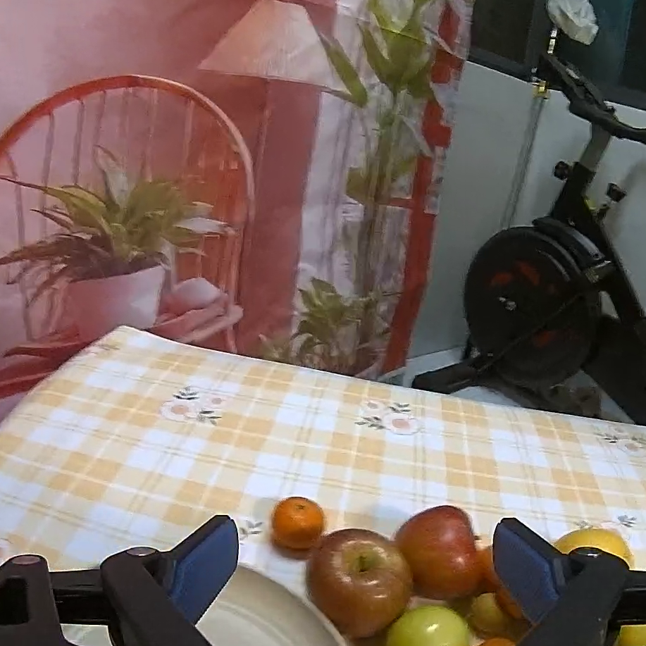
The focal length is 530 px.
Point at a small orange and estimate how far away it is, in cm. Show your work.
Position in the image: (298, 523)
Edges: (287, 552), (306, 498)
Size in the image = √((306 − 287)² + (552 − 498)²) = 57 px
Physical size ≈ 4.0 cm
Depth = focal length × physical size ÷ size in the image = 530 × 4.0 ÷ 57 = 37.2 cm
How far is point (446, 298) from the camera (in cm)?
168.5
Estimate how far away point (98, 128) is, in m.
0.484
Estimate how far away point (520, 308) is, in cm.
146.0
